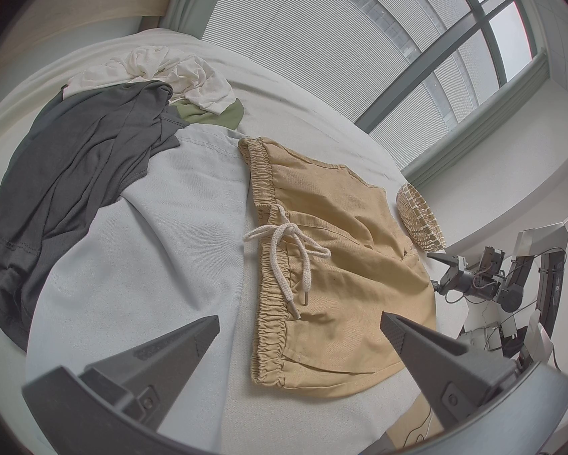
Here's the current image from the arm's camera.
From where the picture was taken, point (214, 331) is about eighty-five millimetres away.
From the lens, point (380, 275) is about two hundred sixty-seven millimetres away.
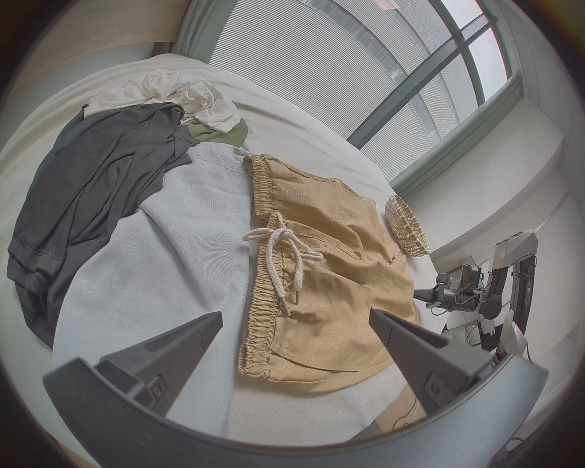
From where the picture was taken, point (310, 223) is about two hundred forty-seven millimetres away.
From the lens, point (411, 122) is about one thousand forty-one millimetres away.
